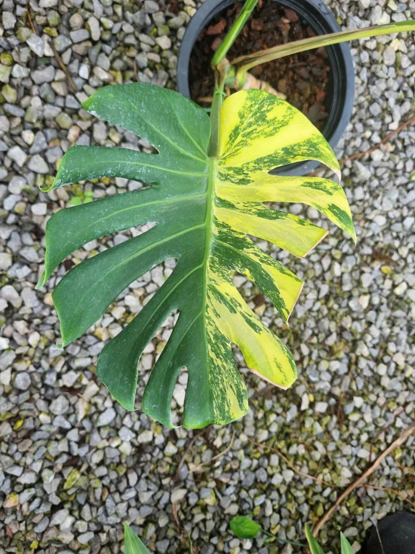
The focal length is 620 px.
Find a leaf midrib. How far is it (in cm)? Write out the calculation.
Pixel: (207, 247)
Edge pixels: (209, 404), (211, 158)
Size in the image = √((211 - 209)² + (404 - 158)²) = 246 px
Physical size ≈ 21.6 cm
Depth = focal length · physical size / size in the image = 620 · 21.6 / 246 = 54.4 cm
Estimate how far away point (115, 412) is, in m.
0.738
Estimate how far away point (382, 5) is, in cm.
81.5
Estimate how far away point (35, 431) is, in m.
0.717
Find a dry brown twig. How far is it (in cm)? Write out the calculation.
Pixel: (290, 464)
Edge pixels: (243, 434), (338, 487)
Size in the image = √((338 - 243)² + (487 - 434)²) = 109 px
Physical size ≈ 13.8 cm
Depth = focal length · physical size / size in the image = 620 · 13.8 / 109 = 78.5 cm
